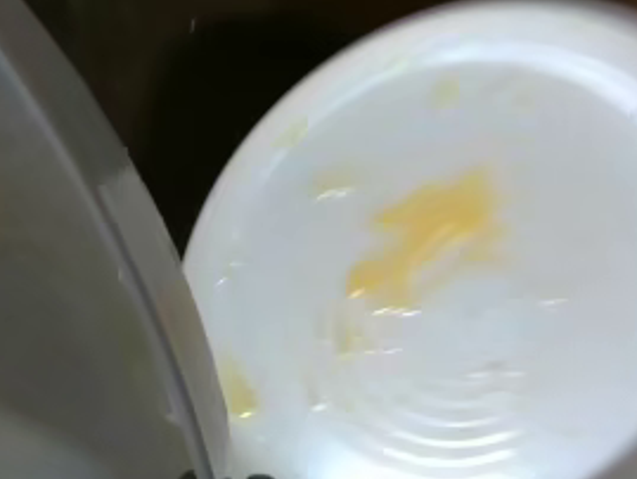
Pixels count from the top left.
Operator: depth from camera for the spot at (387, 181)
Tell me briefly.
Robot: The camera depth at the spot at (387, 181) is 23.6 centimetres.
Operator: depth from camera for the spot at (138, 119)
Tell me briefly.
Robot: The camera depth at the spot at (138, 119) is 22.3 centimetres.
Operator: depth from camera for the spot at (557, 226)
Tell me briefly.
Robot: The camera depth at the spot at (557, 226) is 24.7 centimetres.
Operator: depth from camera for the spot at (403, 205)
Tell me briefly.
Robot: The camera depth at the spot at (403, 205) is 23.8 centimetres.
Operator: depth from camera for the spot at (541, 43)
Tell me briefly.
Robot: The camera depth at the spot at (541, 43) is 21.8 centimetres.
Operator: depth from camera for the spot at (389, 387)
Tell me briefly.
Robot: The camera depth at the spot at (389, 387) is 25.0 centimetres.
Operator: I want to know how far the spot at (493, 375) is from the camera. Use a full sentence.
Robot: The camera is separated from the spot at (493, 375) by 25.6 centimetres.
